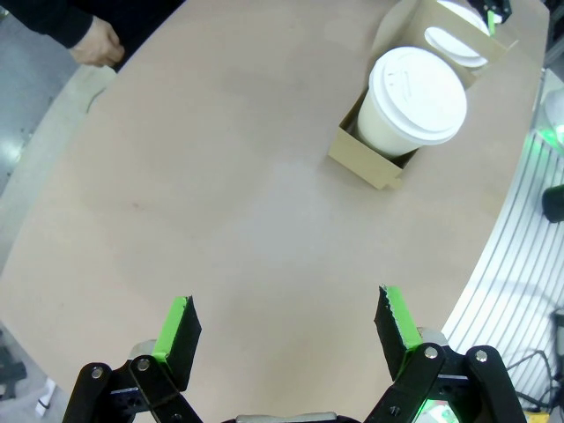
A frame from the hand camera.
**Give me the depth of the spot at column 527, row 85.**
approximately 44 cm

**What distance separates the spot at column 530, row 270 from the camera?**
approximately 52 cm

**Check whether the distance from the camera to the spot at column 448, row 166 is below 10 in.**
nope

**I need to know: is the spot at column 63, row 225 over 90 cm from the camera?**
nope

